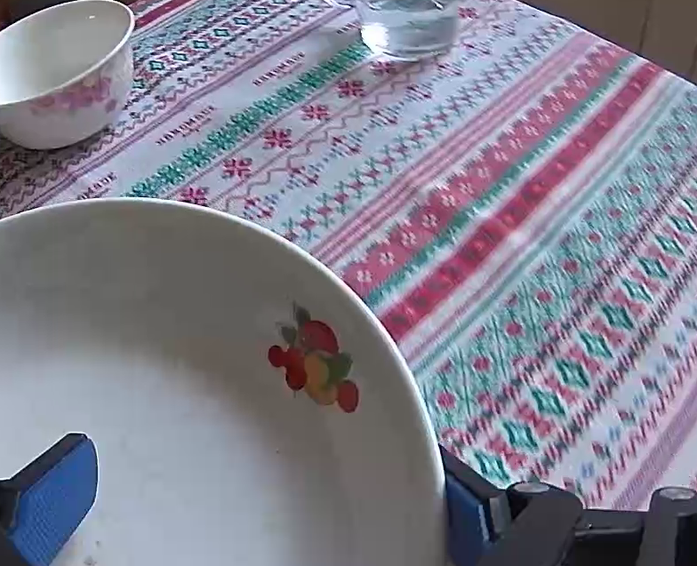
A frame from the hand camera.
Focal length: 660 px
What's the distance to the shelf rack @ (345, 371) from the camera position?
There isn't a shelf rack in this view.
Find the table. Give the pixel, then the depth in m.
(632, 240), 0.288 metres
